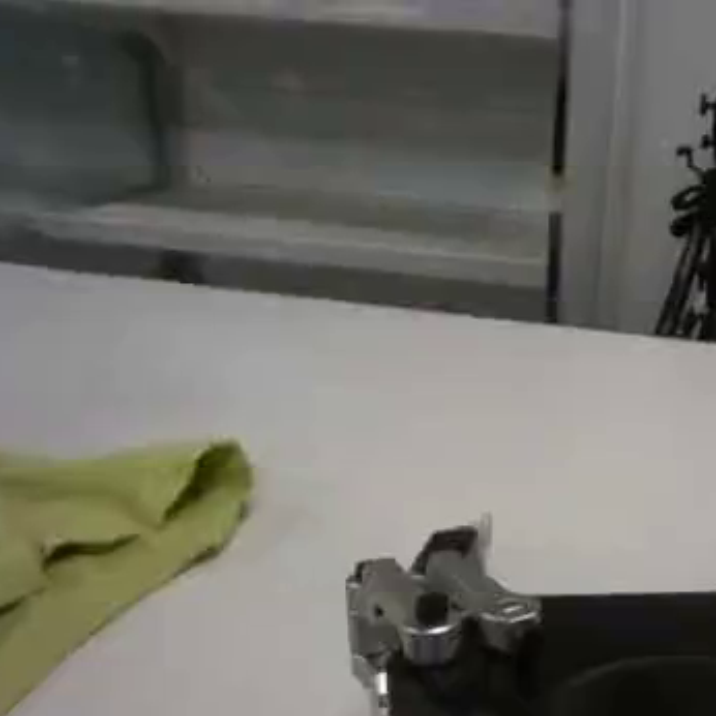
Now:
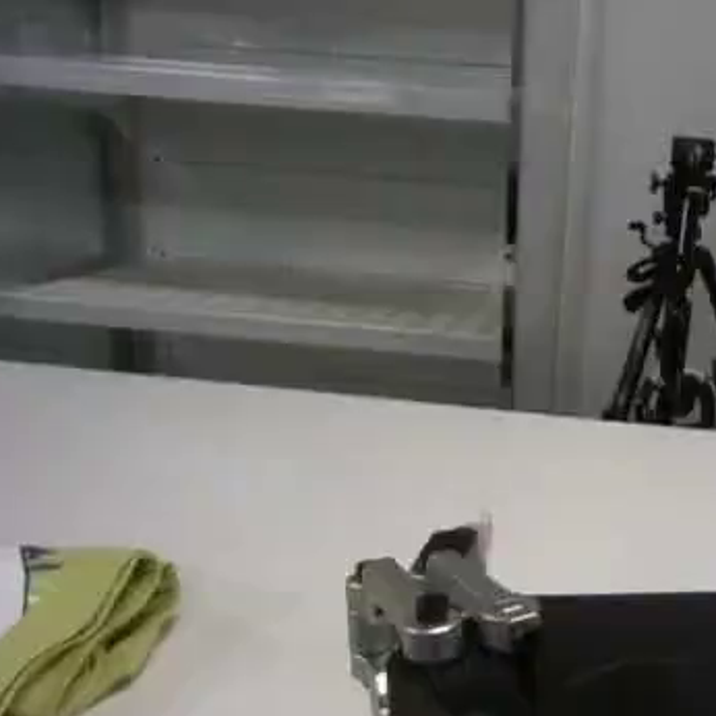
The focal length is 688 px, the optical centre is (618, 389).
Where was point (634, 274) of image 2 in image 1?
[680, 201]
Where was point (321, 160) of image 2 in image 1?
[363, 82]
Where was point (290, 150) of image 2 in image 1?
[332, 71]
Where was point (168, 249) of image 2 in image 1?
[214, 173]
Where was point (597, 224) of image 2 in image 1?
[641, 148]
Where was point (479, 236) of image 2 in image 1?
[525, 163]
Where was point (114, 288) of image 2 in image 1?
[165, 211]
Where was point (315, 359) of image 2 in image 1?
[359, 286]
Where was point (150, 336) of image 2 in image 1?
[199, 258]
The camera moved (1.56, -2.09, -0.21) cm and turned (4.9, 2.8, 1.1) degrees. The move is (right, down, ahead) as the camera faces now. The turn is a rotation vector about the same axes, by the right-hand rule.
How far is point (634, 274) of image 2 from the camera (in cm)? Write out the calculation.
In image 1: (680, 201)
Lens distortion: small
Without the rotation = (680, 201) rotated by (-4.9, -2.8, -1.1) degrees = (642, 263)
Disparity in y = 263 - 274 = -11 px
Pixels from centre = 263 - 389 = -126 px
Depth = (focal length * move down - pixels from centre * move ahead) / disparity = (688 * (-2.09) - (-126) * (-0.21)) / (-11) = (-1437.92 - 26.46) / (-11) = -1464.38 / (-11) = 133.1 cm
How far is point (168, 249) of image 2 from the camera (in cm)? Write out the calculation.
In image 1: (214, 173)
Lens distortion: small
Without the rotation = (214, 173) rotated by (-4.9, -2.8, -1.1) degrees = (174, 239)
Disparity in y = 239 - 249 = -10 px
Pixels from centre = 239 - 389 = -150 px
Depth = (focal length * move down - pixels from centre * move ahead) / disparity = (688 * (-2.09) - (-150) * (-0.21)) / (-10) = (-1437.92 - 31.5) / (-10) = -1469.42 / (-10) = 146.9 cm
